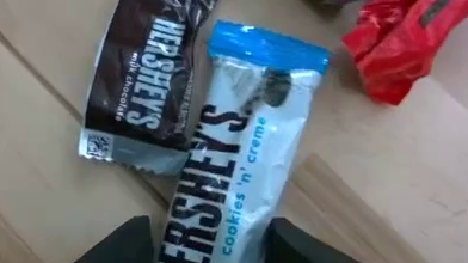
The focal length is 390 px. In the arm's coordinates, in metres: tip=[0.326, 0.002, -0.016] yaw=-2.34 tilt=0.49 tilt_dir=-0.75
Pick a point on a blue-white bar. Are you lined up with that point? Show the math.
Blue-white bar: pixel (235, 206)
Where the gripper would land: (215, 239)
Offset right in the picture ~ 0.004 m
Offset up in the picture ~ 0.009 m
Picture right, in the arm's axes = (cos(yaw), sin(yaw)) = (cos(-2.34), sin(-2.34)) = (-0.696, -0.718)
Picture up, in the arm's axes = (-sin(yaw), cos(yaw)) = (0.718, -0.696)
Move = offset right * picture right + offset up * picture up = 0.004 * (-0.696, -0.718) + 0.009 * (0.718, -0.696) = (0.004, -0.009) m
Target = tip + move = (0.326, 0.002) + (0.004, -0.009) = (0.330, -0.007) m
Length of the move = sqrt(0.004**2 + (-0.009)**2) = 0.010 m
Lined up (within 0.02 m)? 0.010 < 0.02, so yes
